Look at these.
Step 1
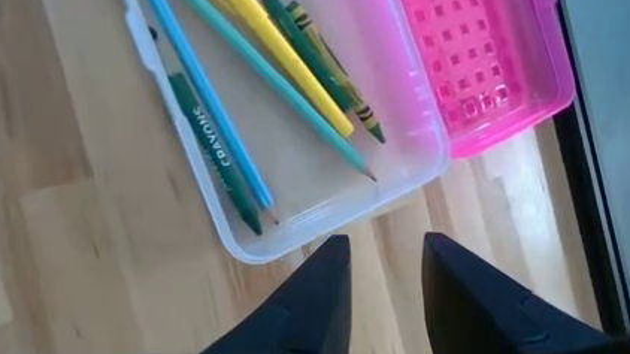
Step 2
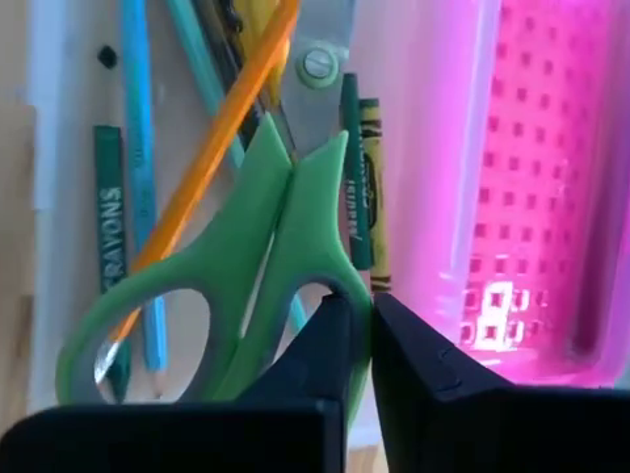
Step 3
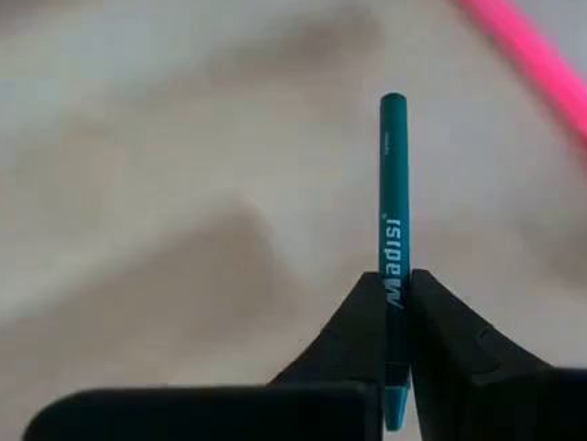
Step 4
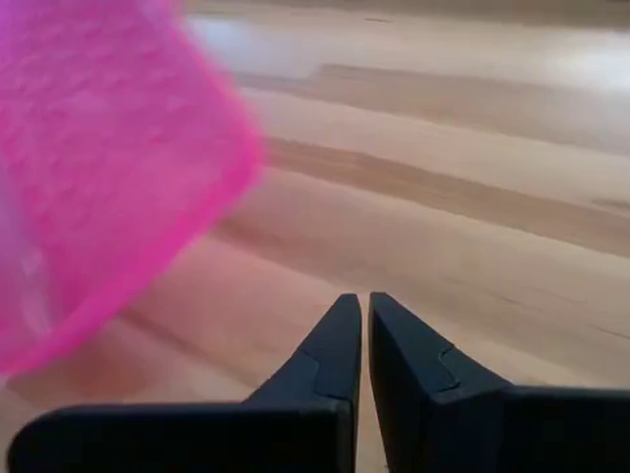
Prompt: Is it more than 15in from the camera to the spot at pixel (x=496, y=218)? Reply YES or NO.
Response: NO

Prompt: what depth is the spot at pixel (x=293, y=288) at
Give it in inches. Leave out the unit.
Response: 6.9

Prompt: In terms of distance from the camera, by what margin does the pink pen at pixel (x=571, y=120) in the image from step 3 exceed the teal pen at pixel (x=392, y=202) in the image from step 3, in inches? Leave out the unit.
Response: 1.3

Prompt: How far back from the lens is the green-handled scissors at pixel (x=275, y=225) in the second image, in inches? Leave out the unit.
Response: 4.2

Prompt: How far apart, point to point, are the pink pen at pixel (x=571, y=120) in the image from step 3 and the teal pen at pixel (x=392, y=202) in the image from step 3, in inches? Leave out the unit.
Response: 3.3

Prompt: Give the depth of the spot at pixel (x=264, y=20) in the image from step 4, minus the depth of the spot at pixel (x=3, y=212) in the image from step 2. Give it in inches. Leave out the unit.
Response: 6.5

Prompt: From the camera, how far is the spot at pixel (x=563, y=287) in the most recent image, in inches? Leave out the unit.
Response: 6.0

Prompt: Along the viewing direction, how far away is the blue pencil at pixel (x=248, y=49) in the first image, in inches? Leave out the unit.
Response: 10.1

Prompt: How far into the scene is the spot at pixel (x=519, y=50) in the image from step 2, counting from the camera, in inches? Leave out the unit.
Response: 8.1

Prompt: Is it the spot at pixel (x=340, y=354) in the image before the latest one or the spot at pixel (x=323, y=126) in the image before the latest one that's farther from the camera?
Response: spot at pixel (x=323, y=126) in the image before the latest one

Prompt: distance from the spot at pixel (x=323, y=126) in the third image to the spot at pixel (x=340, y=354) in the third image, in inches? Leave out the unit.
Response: 3.9

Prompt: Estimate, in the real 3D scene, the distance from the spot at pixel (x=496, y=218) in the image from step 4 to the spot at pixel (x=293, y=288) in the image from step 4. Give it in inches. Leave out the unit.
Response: 3.5

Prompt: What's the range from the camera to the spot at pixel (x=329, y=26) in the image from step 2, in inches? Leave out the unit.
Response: 5.6

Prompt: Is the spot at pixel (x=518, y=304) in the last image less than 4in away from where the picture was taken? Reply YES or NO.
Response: NO

